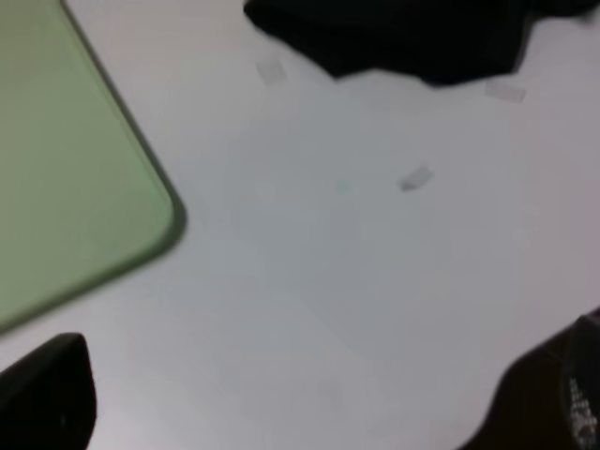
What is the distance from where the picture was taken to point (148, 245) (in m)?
0.389

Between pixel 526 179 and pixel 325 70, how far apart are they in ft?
0.570

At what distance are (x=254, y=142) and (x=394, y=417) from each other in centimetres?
21.7

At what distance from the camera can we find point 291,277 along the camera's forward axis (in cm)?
37.3

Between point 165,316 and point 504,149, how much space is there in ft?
0.858

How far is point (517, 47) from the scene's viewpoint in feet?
1.441

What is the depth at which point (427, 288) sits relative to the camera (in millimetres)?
364

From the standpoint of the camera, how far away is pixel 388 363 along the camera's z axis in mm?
343

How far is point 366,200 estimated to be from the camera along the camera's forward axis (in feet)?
1.305

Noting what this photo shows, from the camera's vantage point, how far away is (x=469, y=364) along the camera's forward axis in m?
0.340

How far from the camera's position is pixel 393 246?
0.379 meters

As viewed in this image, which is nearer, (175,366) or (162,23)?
(175,366)

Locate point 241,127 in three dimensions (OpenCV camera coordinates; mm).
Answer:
(-44, -71, 436)

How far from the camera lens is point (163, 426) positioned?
333mm

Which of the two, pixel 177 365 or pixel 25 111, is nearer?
pixel 177 365

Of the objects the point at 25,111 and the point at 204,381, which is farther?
the point at 25,111

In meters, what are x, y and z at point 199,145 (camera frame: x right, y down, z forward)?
(-0.075, -0.057, 0.430)

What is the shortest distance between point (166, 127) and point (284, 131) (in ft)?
0.300

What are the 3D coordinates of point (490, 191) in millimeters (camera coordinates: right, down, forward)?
(132, -20, 394)

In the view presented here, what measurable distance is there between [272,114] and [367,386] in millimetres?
216

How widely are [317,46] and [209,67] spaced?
0.294 feet
